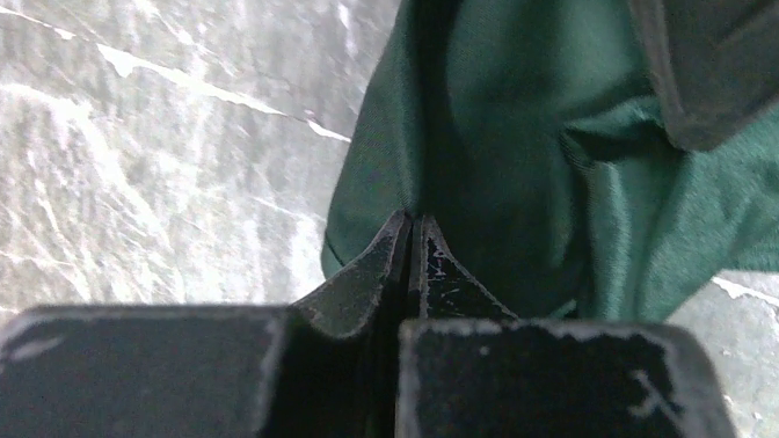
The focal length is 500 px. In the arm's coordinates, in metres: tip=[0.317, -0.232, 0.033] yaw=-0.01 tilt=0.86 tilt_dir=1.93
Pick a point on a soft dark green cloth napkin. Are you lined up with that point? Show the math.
Soft dark green cloth napkin: at (595, 220)
Where the gripper would land if it went straight down: (441, 209)
Offset right in the picture ~ 0.050 m
Offset up in the picture ~ 0.002 m
Picture right, in the arm's axes = (cos(yaw), sin(yaw)) = (cos(-0.01), sin(-0.01)) = (1.000, -0.010)
Picture up, in the arm's axes = (-sin(yaw), cos(yaw)) = (0.010, 1.000)
Move = offset right * picture right + offset up * picture up = 0.050 * (1.000, -0.010) + 0.002 * (0.010, 1.000) = (0.050, 0.002) m
Goal = tip + move = (0.317, -0.232) + (0.050, 0.002) = (0.367, -0.230) m
Distance to move = sqrt(0.050**2 + 0.002**2) = 0.050 m
Lined up (within 0.02 m)? 0.050 >= 0.02, so no
